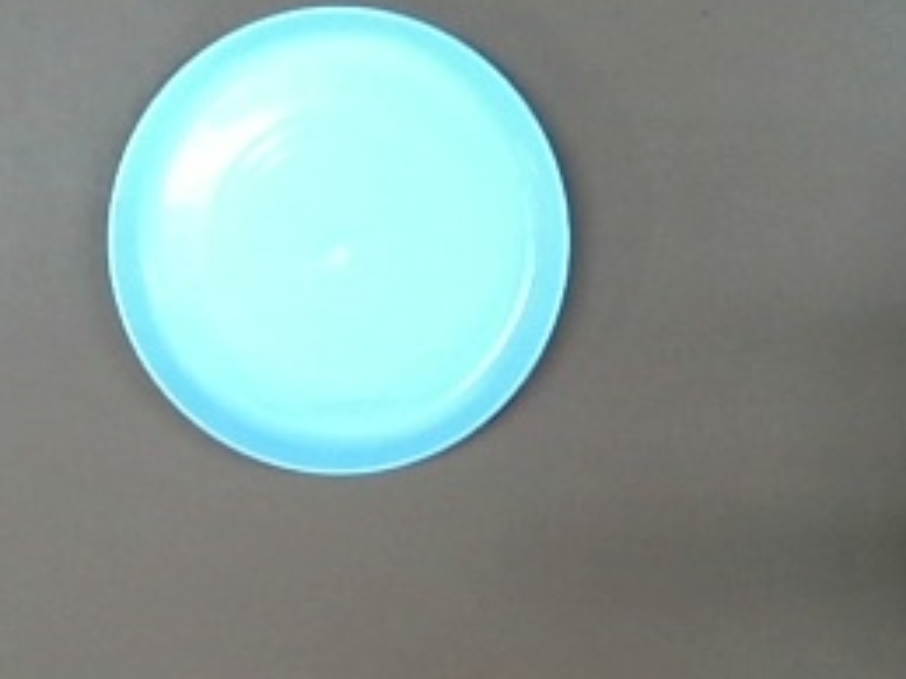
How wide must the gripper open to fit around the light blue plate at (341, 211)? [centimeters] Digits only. 18.5
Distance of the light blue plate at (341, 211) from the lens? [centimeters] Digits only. 55.3
